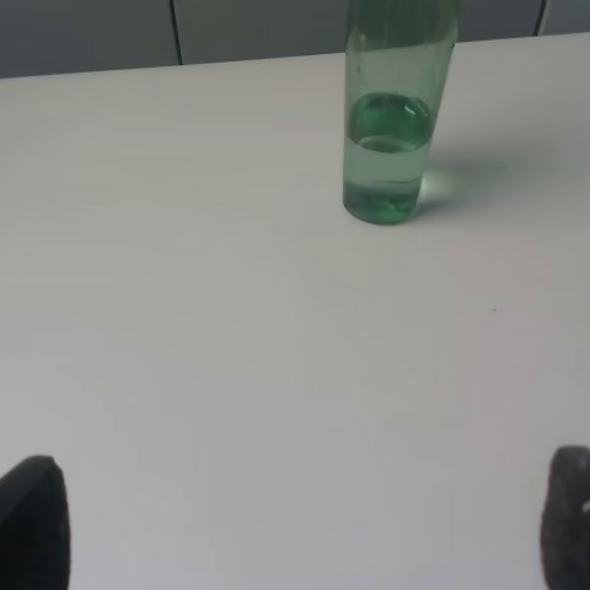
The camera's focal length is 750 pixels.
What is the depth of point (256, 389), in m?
0.42
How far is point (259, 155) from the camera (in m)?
0.58
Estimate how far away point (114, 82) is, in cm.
65.1
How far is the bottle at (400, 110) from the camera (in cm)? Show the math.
Physical size ≈ 5.5 cm
Opposite edges: (347, 108), (437, 113)
Apparent size = √((437 − 347)² + (113 − 108)²) = 90 px
Depth = focal length × physical size / apparent size = 750 × 5.5 / 90 = 45.8 cm
